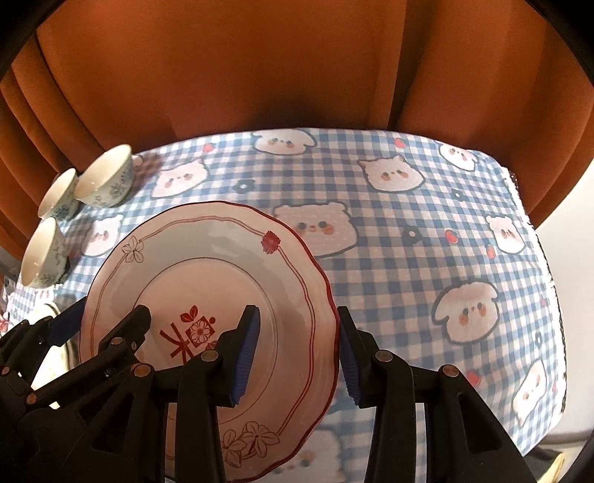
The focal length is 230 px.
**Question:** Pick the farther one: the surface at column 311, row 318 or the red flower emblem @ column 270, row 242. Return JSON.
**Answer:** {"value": "red flower emblem @ column 270, row 242"}

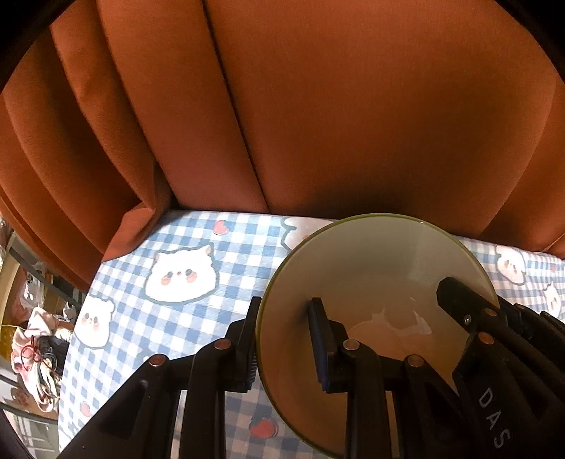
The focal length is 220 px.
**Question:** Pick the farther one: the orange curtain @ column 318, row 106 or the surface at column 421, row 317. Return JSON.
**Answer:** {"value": "orange curtain @ column 318, row 106"}

